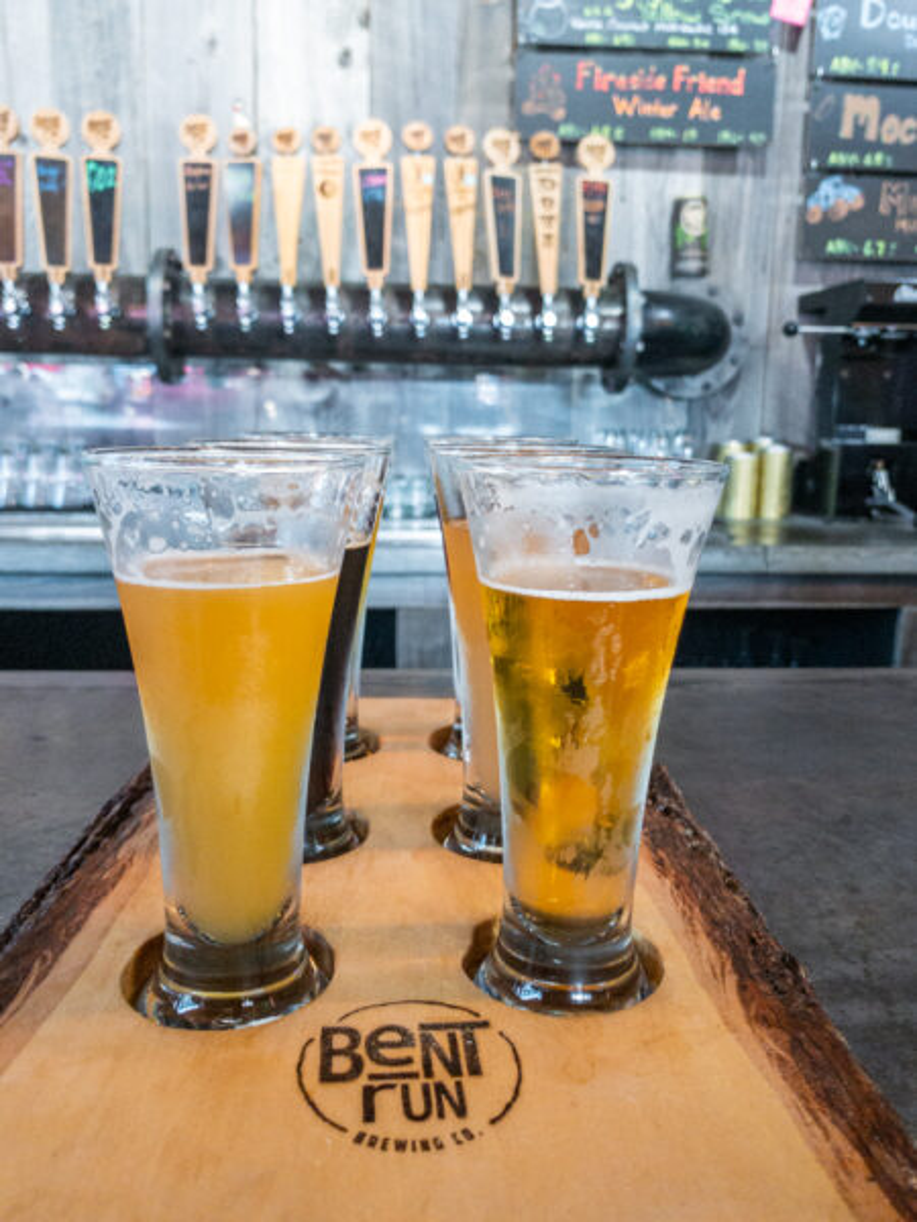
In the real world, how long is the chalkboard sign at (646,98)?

Maybe 0.50 metres.

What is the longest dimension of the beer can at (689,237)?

Best guess, 0.16 metres.

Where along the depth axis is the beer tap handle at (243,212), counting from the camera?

The depth is 2.59 metres.

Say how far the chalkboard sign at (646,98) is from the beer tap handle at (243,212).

My estimate is 0.88 metres.

